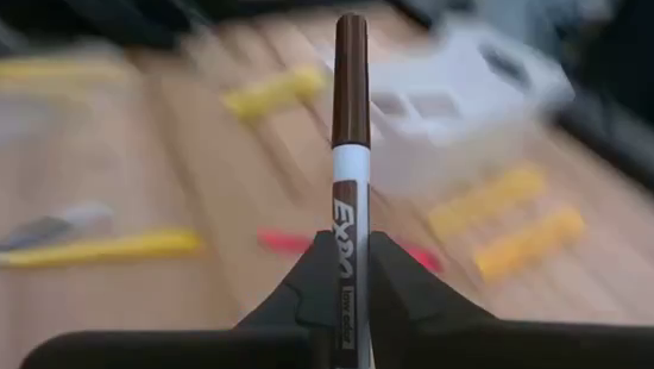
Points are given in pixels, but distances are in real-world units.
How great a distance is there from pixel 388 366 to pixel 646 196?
0.413 meters

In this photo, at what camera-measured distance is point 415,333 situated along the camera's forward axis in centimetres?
6.1

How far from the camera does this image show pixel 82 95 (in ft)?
1.228

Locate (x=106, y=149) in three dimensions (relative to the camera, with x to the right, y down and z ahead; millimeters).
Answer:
(-202, -32, 344)

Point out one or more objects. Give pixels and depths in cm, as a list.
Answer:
- brown-capped white marker [348,157]: 10.3 cm

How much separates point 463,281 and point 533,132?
223mm

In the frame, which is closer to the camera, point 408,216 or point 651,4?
point 408,216

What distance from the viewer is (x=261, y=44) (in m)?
0.501

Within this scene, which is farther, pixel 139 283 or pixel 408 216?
pixel 408 216

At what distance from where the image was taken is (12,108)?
33.9 centimetres

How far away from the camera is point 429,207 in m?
0.335

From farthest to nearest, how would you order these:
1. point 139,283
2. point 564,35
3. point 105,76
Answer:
point 564,35, point 105,76, point 139,283

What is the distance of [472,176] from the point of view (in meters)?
0.367

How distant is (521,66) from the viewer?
0.385 m

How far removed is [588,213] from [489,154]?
0.097m

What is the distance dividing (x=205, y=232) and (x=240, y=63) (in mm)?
251

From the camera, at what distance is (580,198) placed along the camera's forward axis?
1.187 feet

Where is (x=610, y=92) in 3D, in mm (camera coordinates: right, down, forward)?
(1423, -463, 1981)
